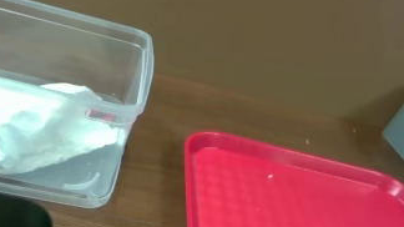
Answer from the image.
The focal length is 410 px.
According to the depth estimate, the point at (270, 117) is 606 mm from the camera.
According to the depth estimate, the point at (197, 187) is 404 mm from the camera.
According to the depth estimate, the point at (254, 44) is 612 mm from the camera.
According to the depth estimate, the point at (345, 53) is 632 mm from the camera.
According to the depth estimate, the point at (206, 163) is 443 mm from the camera.
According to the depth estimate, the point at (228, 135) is 483 mm from the camera.
